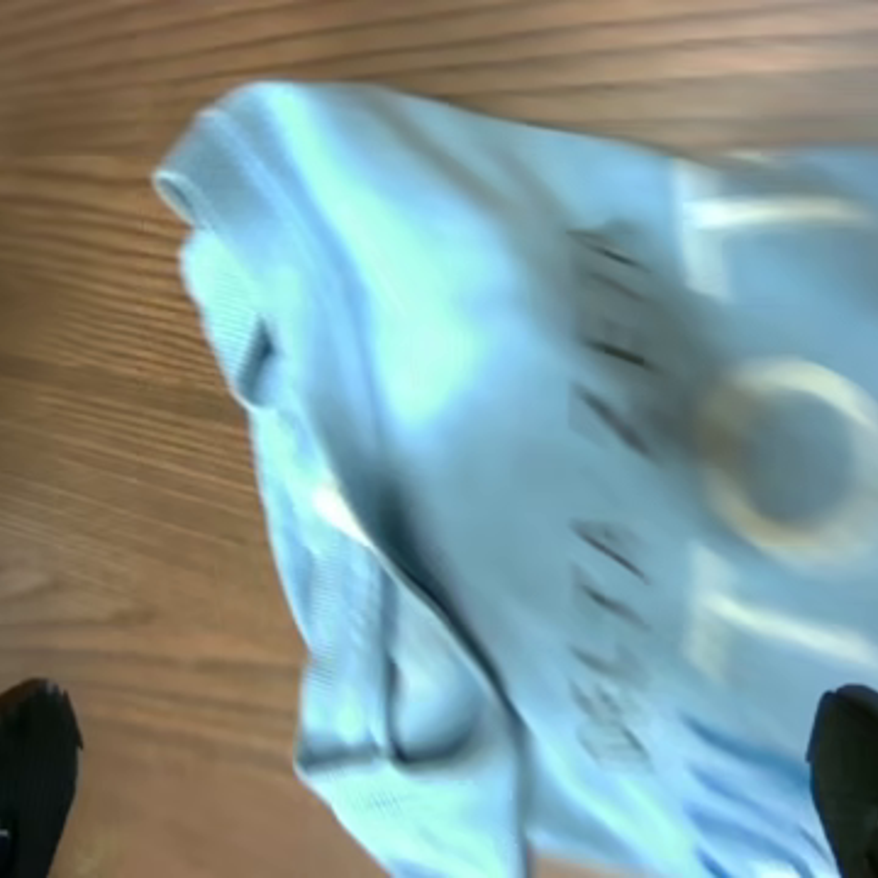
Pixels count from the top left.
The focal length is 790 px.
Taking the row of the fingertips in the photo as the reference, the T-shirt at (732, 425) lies above it.
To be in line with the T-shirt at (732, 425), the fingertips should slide 2.9 inches right.
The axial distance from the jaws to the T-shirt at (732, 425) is 4.5 inches.
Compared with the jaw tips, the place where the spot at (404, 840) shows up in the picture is lower.
